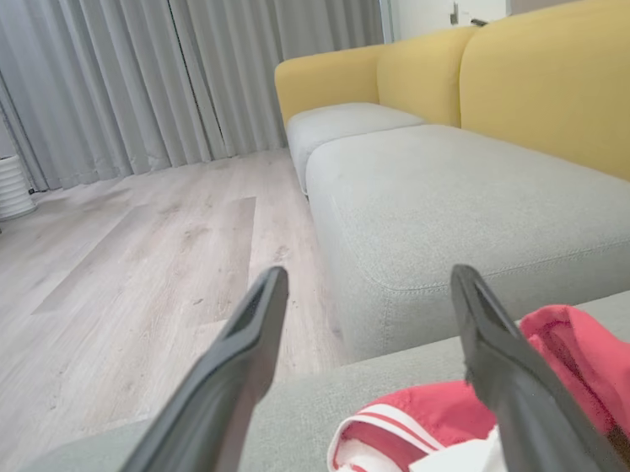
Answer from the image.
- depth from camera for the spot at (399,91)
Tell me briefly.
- That's 2.16 m.
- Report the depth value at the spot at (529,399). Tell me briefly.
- That's 0.07 m.
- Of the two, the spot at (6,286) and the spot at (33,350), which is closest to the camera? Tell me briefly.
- The spot at (33,350), it seems.
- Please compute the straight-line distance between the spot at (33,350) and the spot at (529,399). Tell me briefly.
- Best guess: 1.47 m.
